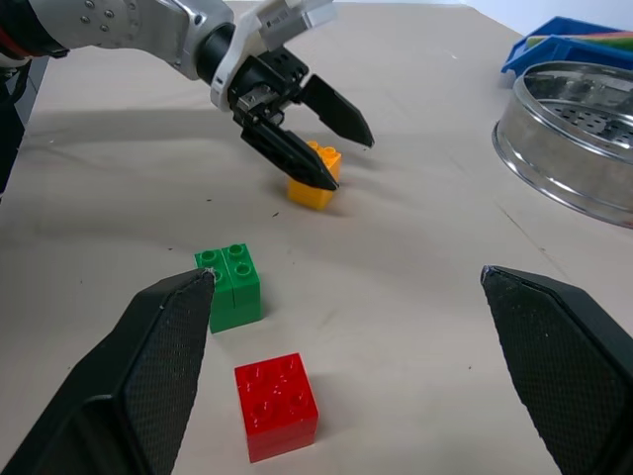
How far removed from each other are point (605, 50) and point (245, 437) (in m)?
0.535

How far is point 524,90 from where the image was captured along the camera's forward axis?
1.235ft

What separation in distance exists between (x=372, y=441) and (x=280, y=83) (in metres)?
0.229

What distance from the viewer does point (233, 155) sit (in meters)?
0.345

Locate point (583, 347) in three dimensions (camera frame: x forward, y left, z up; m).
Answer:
(0.065, -0.046, -0.019)

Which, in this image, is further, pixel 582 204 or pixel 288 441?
pixel 582 204

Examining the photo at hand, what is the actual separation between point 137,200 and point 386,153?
223 mm

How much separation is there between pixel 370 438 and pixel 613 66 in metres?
0.503

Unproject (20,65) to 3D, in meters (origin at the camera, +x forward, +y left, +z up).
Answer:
(0.294, 0.223, 0.131)

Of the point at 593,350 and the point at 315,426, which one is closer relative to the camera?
the point at 593,350

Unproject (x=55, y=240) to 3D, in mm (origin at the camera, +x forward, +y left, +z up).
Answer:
(257, 171, -2)

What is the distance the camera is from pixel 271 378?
166 mm

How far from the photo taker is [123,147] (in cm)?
34.0

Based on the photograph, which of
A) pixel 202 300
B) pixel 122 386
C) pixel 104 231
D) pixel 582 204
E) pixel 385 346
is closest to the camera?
pixel 122 386

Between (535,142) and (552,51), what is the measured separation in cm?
18.9

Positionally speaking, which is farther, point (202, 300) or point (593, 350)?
point (202, 300)

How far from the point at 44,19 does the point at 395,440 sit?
1.068 feet

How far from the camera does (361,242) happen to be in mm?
281

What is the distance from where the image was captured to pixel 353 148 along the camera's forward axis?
0.374 metres

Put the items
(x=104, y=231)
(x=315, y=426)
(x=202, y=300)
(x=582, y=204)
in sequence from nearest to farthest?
1. (x=202, y=300)
2. (x=315, y=426)
3. (x=104, y=231)
4. (x=582, y=204)

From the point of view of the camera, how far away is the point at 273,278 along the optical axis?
25.0 centimetres

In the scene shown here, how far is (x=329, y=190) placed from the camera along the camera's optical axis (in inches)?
11.10

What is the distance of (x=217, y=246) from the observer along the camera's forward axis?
0.870 ft
